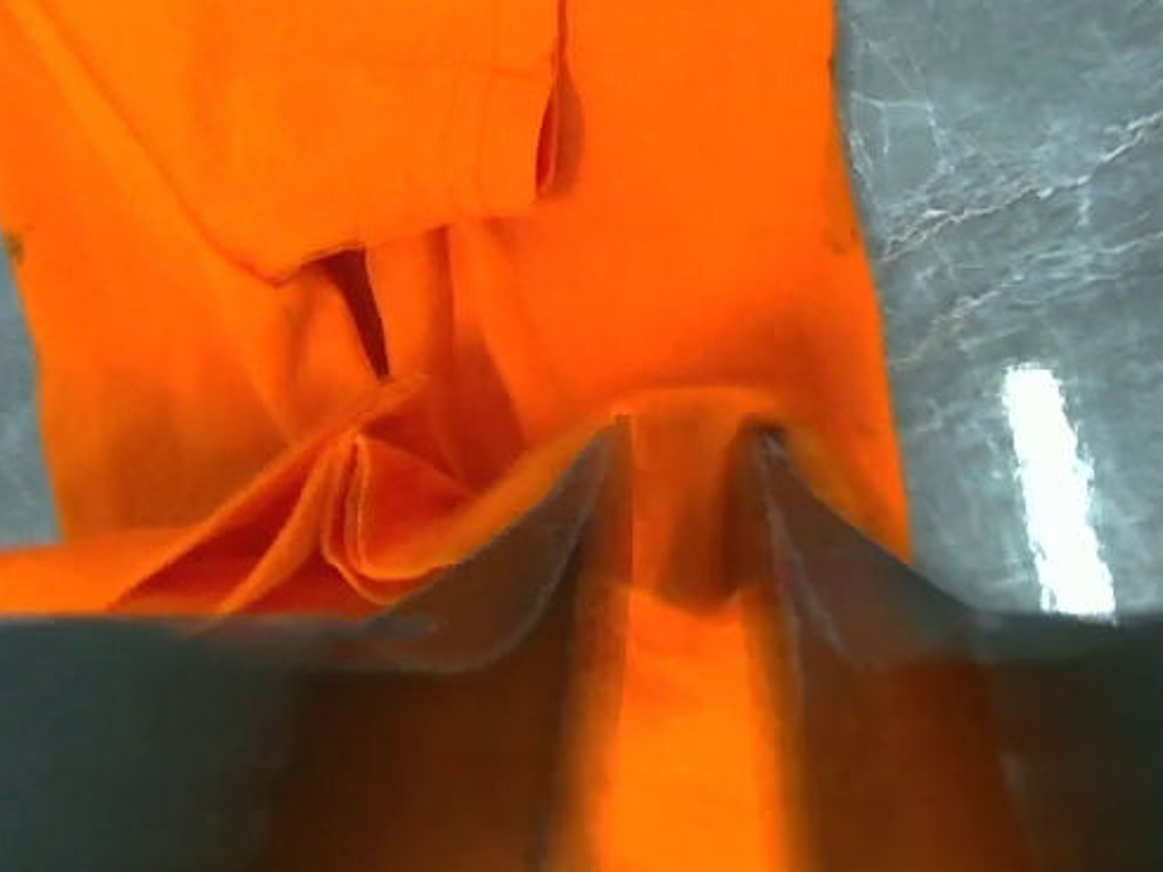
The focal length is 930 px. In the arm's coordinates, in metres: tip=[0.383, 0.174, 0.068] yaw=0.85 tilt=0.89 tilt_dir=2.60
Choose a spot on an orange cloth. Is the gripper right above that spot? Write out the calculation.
Orange cloth: pixel (396, 91)
Going straight down, the gripper lands at: (728, 421)
Error right in the image ≈ -0.066 m
Error up in the image ≈ 0.068 m
Image right, in the arm's axes = (cos(yaw), sin(yaw)) = (cos(0.85), sin(0.85)) = (0.660, 0.751)
Image up, in the arm's axes = (-sin(yaw), cos(yaw)) = (-0.751, 0.660)
Move = error right × image right + error up × image up = -0.066 × (0.660, 0.751) + 0.068 × (-0.751, 0.660) = (-0.095, -0.005) m
Goal = tip + move = (0.383, 0.174) + (-0.095, -0.005) = (0.288, 0.169) m
Length of the move = √((-0.095)² + (-0.005)²) = 0.095 m
Lined up (within 0.02 m)? 0.095 ≥ 0.02, so no
